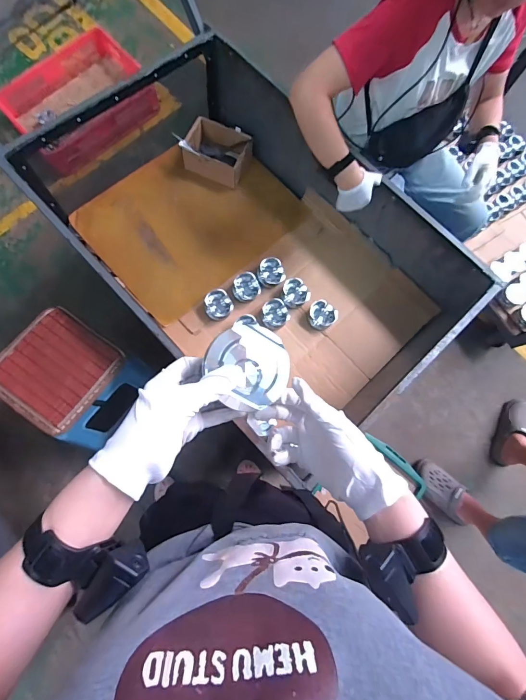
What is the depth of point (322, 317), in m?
1.079
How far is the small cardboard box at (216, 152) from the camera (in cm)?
119.3
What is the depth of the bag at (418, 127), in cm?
94.9
